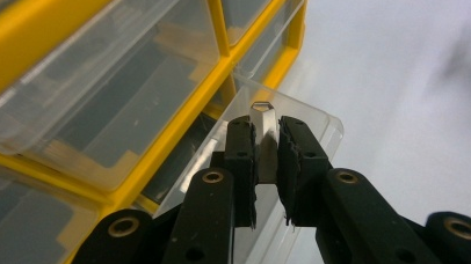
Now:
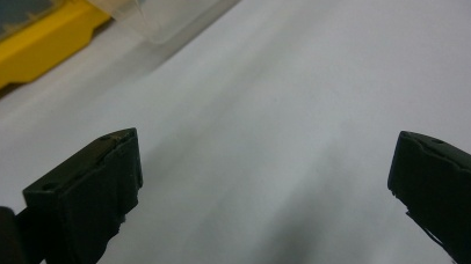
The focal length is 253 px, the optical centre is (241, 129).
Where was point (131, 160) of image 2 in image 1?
on the gripper
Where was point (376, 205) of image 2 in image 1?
out of view
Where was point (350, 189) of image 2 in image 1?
out of view
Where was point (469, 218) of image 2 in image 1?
on the gripper
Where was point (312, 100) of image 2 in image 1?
out of view
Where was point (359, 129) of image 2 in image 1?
out of view
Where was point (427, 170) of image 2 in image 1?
on the gripper
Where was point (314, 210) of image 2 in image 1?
out of view
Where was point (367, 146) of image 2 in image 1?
out of view
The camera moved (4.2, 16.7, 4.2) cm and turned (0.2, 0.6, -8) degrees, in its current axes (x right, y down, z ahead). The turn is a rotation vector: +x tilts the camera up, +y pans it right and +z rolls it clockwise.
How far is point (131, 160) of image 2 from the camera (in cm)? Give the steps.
In image 1: it moves with the camera, so can't triangulate
Depth by eye ≈ 7.9 cm
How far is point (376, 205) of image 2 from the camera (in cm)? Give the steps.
In image 1: out of view, so can't triangulate
Depth by eye ≈ 13.6 cm
